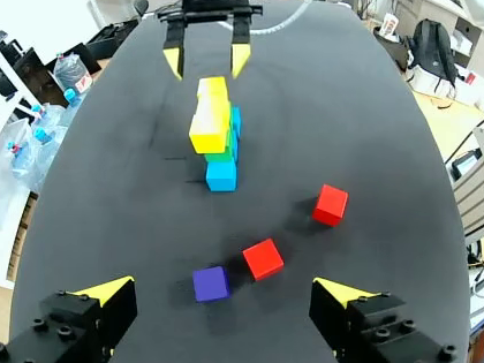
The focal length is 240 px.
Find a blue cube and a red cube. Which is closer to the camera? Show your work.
Blue cube: pixel (219, 171), depth ≈ 27.3 cm
Red cube: pixel (263, 257), depth ≈ 22.5 cm
Compare the depths: 22.5 < 27.3
Closer to the camera: red cube
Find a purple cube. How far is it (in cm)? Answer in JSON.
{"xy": [209, 280], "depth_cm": 22.1}
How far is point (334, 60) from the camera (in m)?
0.391
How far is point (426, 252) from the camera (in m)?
0.214
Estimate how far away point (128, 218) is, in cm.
30.0
